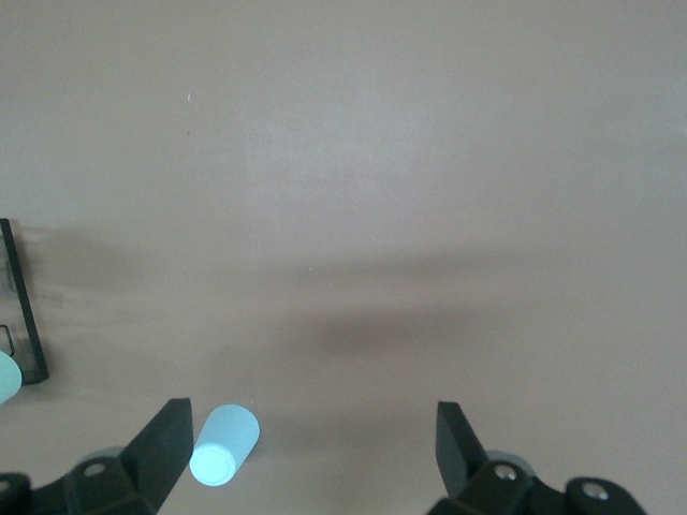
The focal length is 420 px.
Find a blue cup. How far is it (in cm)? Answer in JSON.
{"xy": [224, 446], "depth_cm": 49.7}
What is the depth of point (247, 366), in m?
0.562
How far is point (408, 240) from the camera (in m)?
0.532
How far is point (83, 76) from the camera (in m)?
0.512
